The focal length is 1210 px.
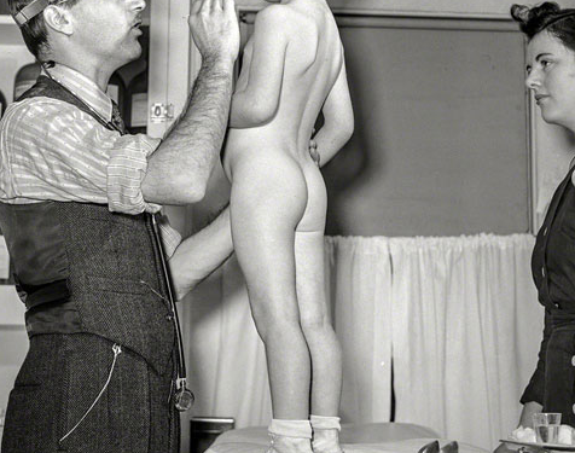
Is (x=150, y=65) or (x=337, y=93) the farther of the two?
(x=150, y=65)

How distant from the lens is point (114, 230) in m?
1.59

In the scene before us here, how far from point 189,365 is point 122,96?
68cm

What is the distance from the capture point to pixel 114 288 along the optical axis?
1.56 meters

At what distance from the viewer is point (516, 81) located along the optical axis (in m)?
3.23

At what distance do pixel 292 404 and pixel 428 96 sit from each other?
175cm

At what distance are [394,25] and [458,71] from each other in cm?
21

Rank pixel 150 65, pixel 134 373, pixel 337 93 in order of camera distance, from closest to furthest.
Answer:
pixel 134 373 → pixel 337 93 → pixel 150 65

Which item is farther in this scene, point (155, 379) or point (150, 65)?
point (150, 65)

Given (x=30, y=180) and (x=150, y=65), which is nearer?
(x=30, y=180)

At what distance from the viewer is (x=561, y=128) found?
125 inches

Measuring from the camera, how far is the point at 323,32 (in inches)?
70.0

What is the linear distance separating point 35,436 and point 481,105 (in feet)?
6.44

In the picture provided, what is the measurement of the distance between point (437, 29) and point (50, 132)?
186cm

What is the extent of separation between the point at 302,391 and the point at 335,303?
147 centimetres

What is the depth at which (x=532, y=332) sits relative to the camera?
3.09 m

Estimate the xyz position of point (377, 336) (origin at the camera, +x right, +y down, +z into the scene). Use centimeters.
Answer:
(23, 28, 307)

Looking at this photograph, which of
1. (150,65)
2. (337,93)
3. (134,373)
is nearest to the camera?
(134,373)

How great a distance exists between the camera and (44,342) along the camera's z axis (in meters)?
1.57

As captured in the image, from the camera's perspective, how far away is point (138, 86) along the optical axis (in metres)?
2.89

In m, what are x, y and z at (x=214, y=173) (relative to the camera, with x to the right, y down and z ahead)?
(-0.18, -0.13, 2.92)

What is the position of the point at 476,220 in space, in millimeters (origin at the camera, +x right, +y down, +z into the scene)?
(496, -16, 3178)

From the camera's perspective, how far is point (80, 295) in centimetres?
155
